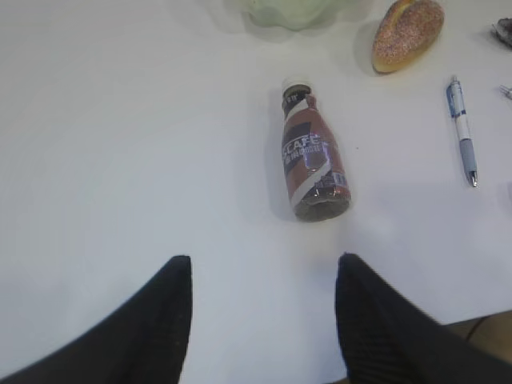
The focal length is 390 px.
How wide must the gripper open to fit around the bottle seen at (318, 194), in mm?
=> 54mm.
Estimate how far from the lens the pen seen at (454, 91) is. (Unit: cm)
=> 45.9cm.
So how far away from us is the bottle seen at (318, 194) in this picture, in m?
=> 0.351m.
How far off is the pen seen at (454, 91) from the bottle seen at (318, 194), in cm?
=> 23.4cm.
